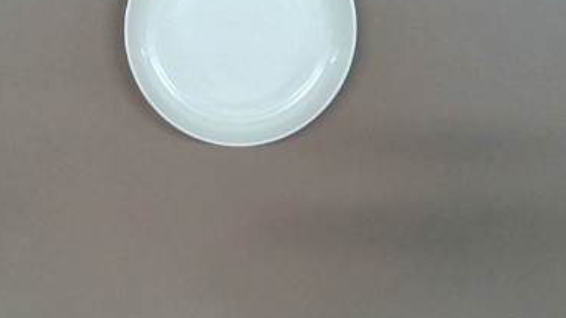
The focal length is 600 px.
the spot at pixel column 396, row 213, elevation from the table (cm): 0.0
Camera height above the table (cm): 53.6
